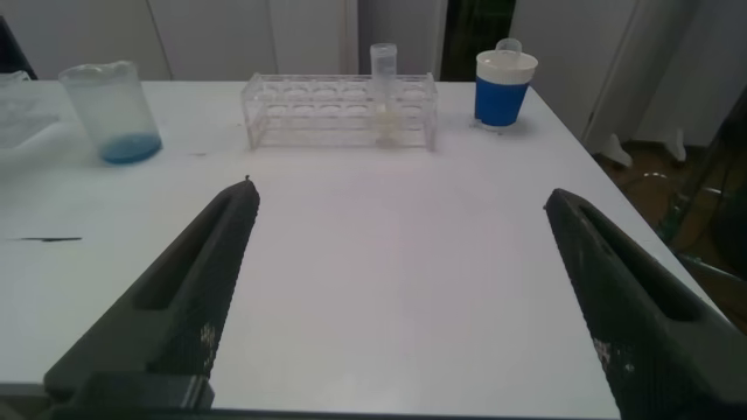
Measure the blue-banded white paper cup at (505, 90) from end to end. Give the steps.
Actual span ~ 11.3 cm
Edges: (505, 125), (507, 39)
Span in the image = sqrt((507 - 505)**2 + (125 - 39)**2) = 86 px
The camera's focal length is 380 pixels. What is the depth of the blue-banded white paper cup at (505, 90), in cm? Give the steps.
Distance from the camera = focal length * actual span / span in the image = 380 * 11.3 / 86 = 49.9 cm
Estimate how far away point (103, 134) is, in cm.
43.9
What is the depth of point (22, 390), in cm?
25.6
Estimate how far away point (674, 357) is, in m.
0.068
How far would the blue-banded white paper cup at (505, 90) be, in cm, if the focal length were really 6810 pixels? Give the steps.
Distance from the camera = focal length * actual span / span in the image = 6810 * 11.3 / 86 = 894.8 cm
